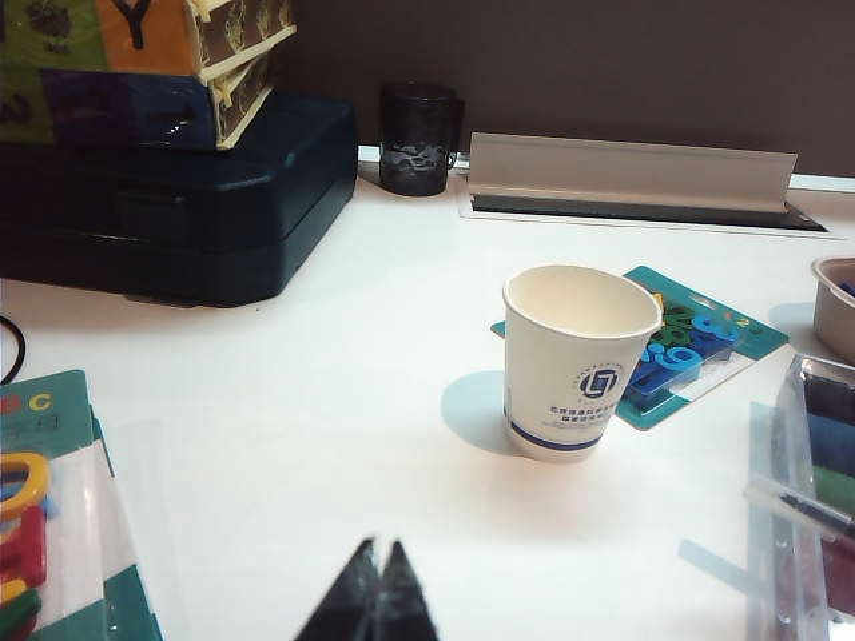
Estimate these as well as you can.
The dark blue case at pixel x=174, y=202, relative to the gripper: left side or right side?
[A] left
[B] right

A

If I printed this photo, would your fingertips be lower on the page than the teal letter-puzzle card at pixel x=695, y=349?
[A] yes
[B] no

A

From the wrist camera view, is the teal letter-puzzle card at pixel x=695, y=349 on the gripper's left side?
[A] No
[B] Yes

A

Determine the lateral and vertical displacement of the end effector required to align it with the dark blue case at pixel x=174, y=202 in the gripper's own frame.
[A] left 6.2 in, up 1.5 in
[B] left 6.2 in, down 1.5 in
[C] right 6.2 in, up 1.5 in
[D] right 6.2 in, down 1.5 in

B

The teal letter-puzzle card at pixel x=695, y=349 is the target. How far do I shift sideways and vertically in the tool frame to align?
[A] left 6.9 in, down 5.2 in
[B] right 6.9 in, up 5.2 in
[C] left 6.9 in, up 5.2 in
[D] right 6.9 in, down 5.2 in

D

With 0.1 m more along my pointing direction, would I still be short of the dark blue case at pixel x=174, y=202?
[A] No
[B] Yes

B

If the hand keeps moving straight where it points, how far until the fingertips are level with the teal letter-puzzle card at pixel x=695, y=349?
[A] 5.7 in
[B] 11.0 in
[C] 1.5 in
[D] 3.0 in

B

